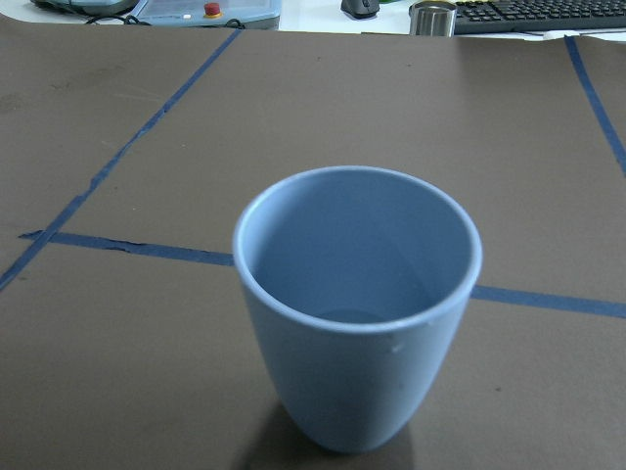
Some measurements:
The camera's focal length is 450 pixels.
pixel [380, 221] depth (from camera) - 7.1 inches
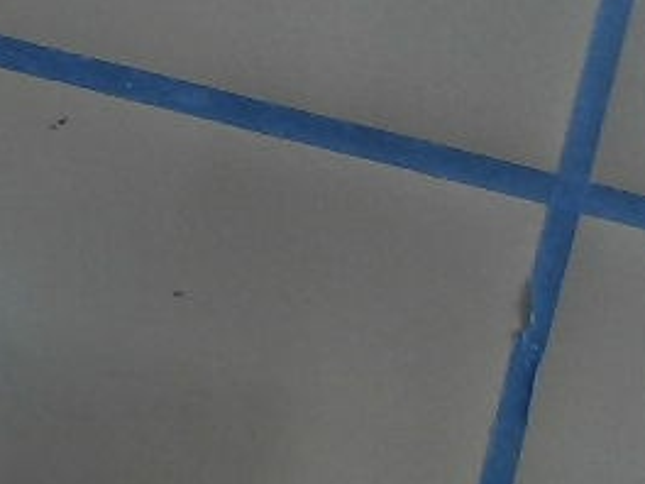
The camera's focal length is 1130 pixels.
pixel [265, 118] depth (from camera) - 13.9 inches
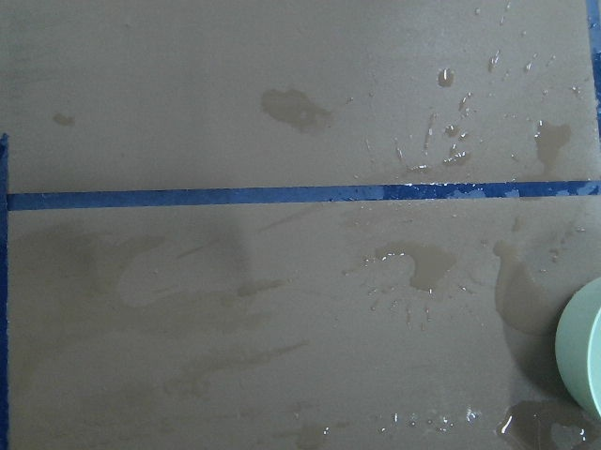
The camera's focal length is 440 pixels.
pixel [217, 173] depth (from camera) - 10.8 inches
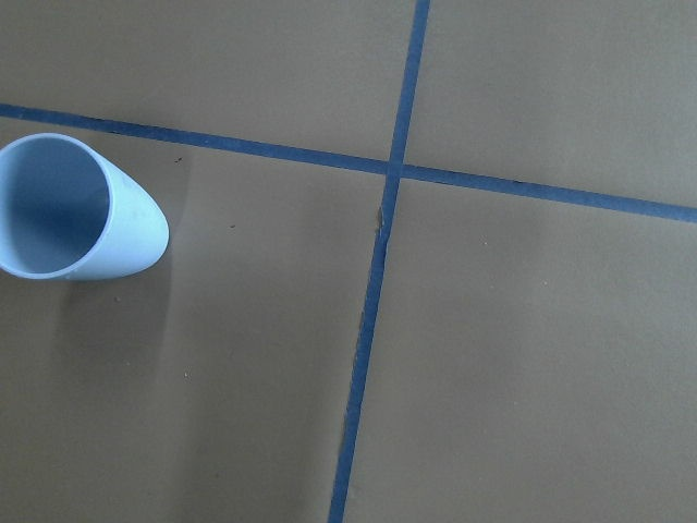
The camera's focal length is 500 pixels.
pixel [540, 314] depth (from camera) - 13.9 inches
